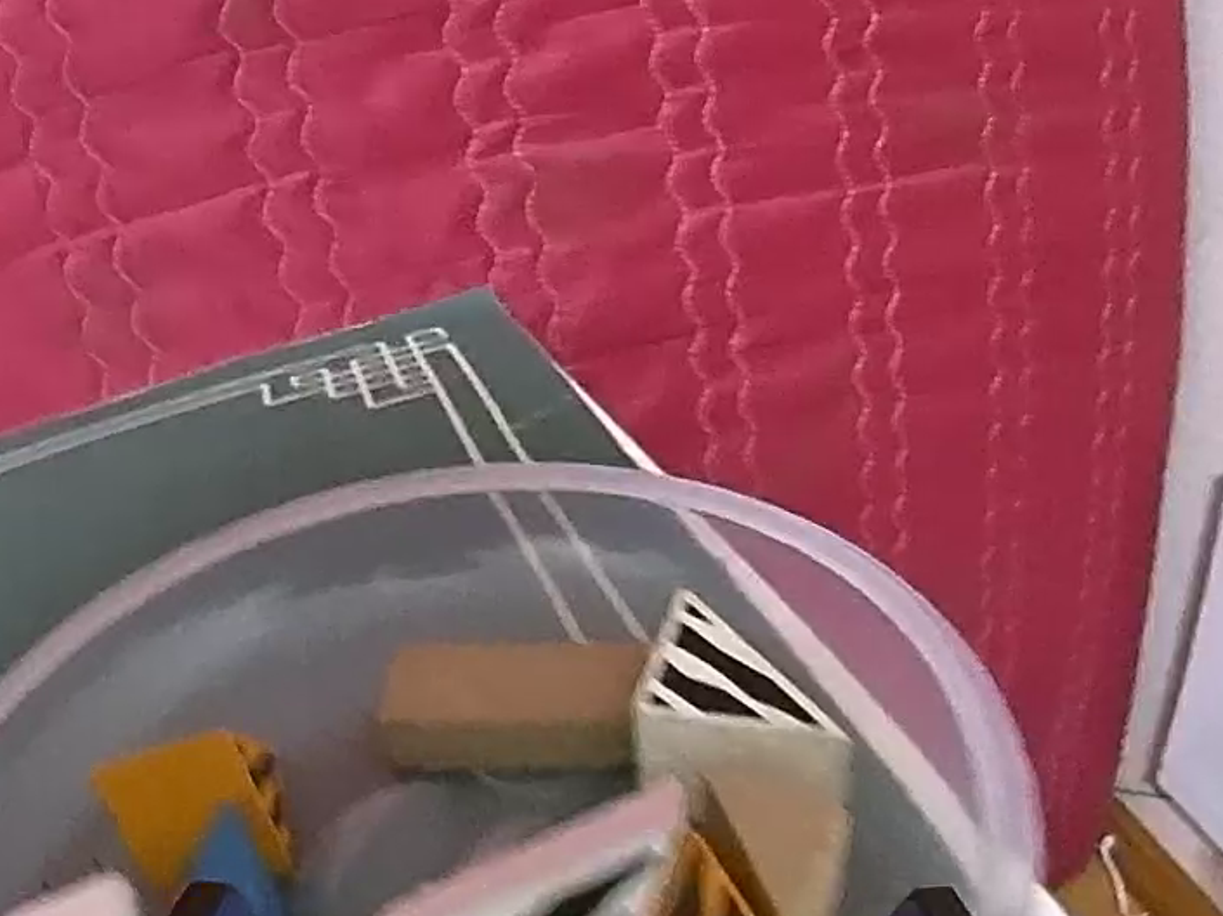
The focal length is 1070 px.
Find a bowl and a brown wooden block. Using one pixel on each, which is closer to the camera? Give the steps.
Bowl: pixel (268, 625), depth ≈ 26.5 cm
Brown wooden block: pixel (451, 703), depth ≈ 23.3 cm
Comparison: 23.3 < 26.5
Closer: brown wooden block
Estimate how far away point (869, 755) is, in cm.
20.6
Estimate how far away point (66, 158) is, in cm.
41.8
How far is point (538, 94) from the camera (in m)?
0.47
